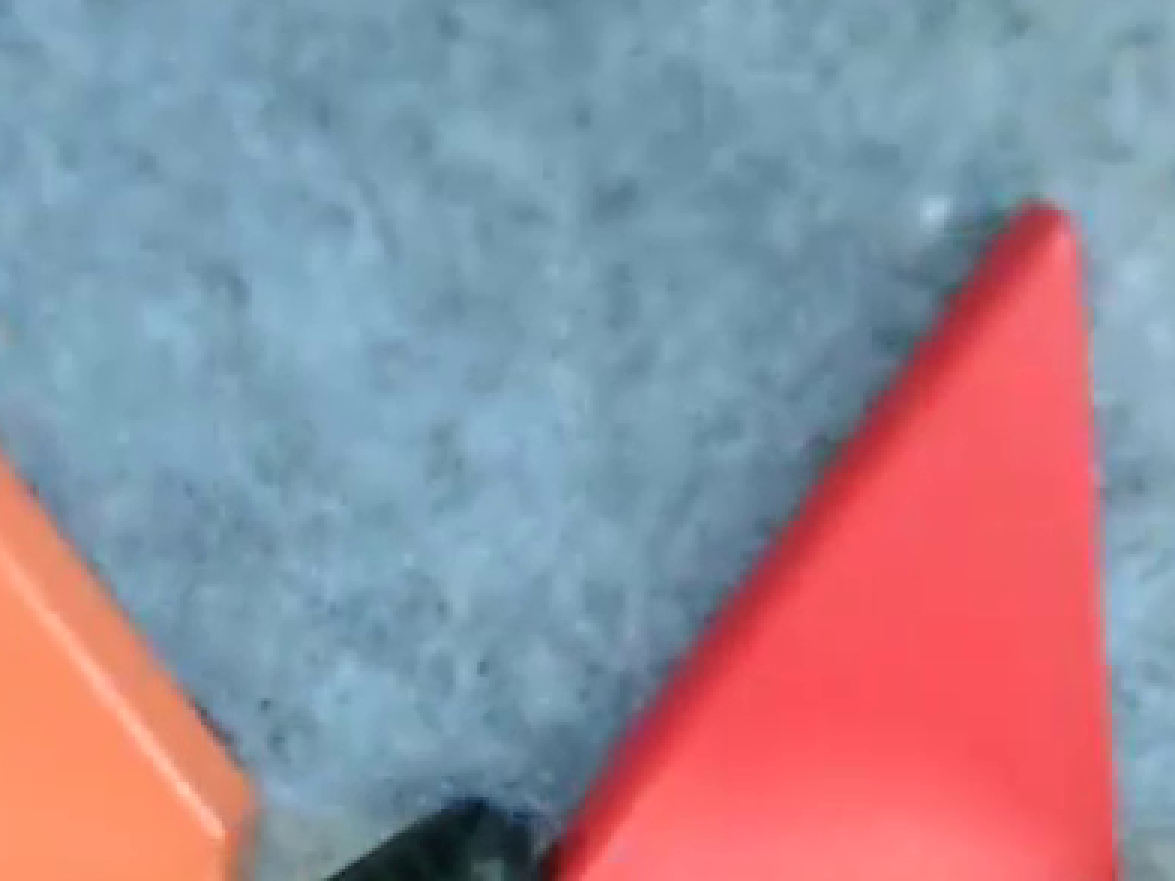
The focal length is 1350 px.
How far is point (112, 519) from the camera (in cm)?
10.8
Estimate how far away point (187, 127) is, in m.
0.098
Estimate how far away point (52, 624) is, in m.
0.102
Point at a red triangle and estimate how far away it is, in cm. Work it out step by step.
Position in the image: (846, 846)
Endpoints: (622, 747), (1107, 714)
Apparent size = sqrt((1107 - 622)^2 + (747 - 714)^2) = 486 px
Actual size ≈ 3.9 cm
Distance = focal length * actual size / apparent size = 1350 * 3.9 / 486 = 10.8 cm
